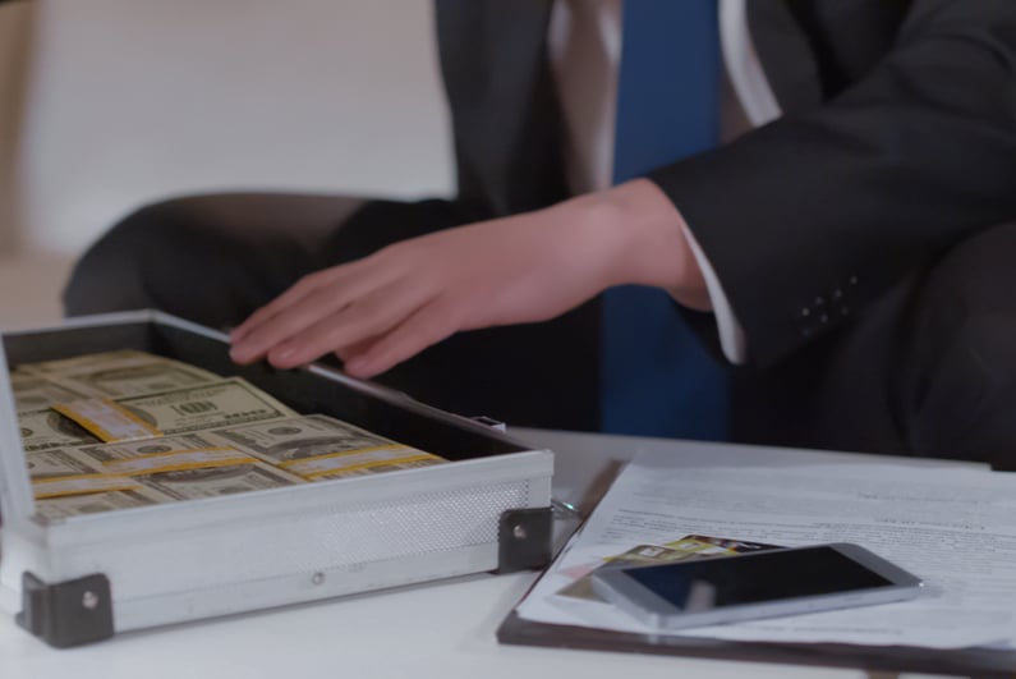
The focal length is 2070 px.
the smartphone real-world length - 0.133 m.
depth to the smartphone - 0.847 m.
